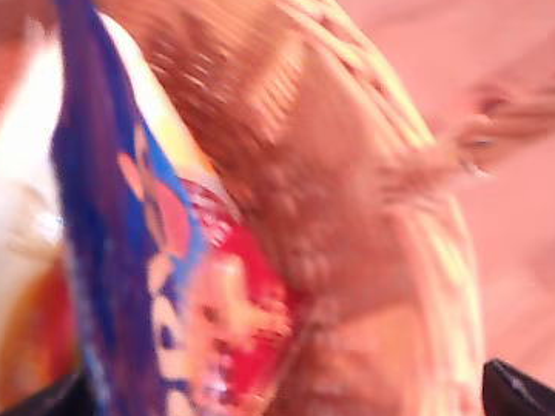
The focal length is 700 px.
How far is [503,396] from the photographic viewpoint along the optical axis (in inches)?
4.77

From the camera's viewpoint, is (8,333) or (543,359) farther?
(543,359)

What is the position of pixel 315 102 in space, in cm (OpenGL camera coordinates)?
(1.4, 3.9, -26.1)

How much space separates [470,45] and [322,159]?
174mm

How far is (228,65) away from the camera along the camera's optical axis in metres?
0.26

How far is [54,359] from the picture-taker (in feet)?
0.58

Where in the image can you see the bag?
[144,319]

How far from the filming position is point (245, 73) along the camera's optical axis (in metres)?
0.26

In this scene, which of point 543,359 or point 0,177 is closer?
point 0,177

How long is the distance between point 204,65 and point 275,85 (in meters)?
0.03

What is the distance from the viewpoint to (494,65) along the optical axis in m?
0.41

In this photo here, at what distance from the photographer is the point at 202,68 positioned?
10.31 inches

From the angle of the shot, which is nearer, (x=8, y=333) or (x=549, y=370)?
(x=8, y=333)

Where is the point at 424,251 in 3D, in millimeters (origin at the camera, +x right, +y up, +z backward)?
(47, -14, -224)

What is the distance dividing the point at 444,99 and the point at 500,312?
0.12 metres

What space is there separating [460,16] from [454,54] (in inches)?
1.04

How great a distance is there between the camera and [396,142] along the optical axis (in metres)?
0.25

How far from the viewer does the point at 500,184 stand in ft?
1.25
